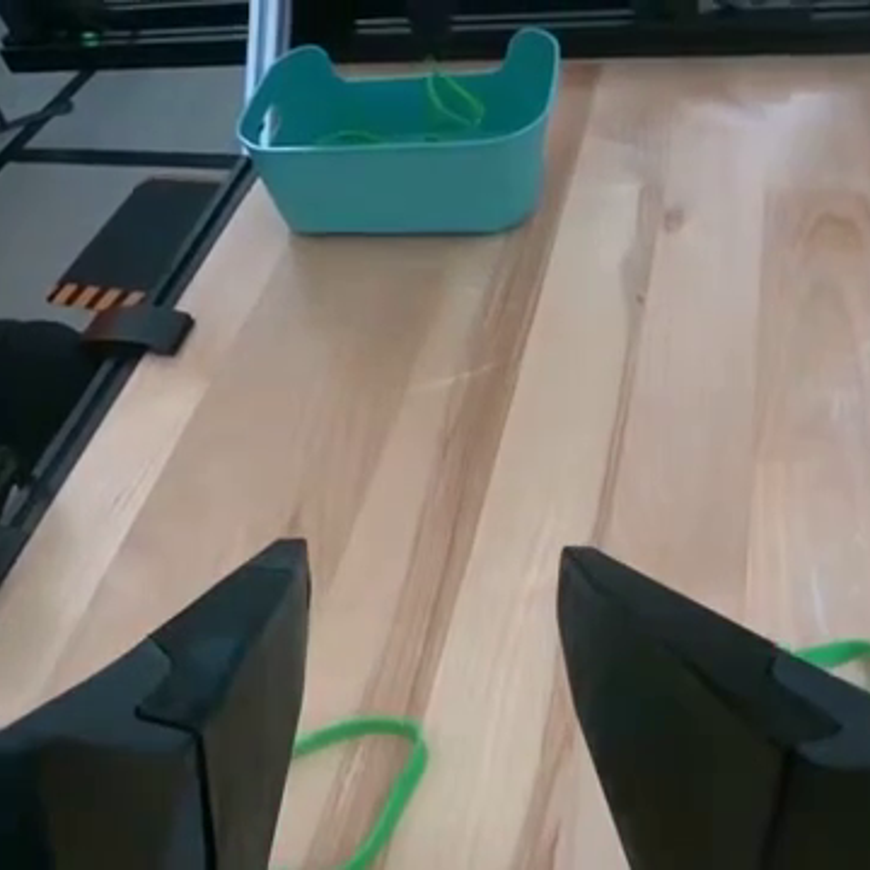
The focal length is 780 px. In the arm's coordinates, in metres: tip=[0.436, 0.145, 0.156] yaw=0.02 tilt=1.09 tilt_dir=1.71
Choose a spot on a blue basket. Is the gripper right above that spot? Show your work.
Blue basket: pixel (443, 172)
Where the gripper would land: (525, 849)
Error right in the image: about 0.001 m
Error up in the image: about 0.272 m
Image right, in the arm's axes = (cos(yaw), sin(yaw)) = (cos(0.02), sin(0.02)) = (1.000, 0.020)
Image up, in the arm's axes = (-sin(yaw), cos(yaw)) = (-0.020, 1.000)
Move = error right * image right + error up * image up = 0.001 * (1.000, 0.020) + 0.272 * (-0.020, 1.000) = (-0.004, 0.272) m
Target = tip + move = (0.436, 0.145) + (-0.004, 0.272) = (0.432, 0.417) m
Length of the move = sqrt((-0.004)^2 + 0.272^2) = 0.272 m
Lined up (within 0.02 m)? 0.272 >= 0.02, so no
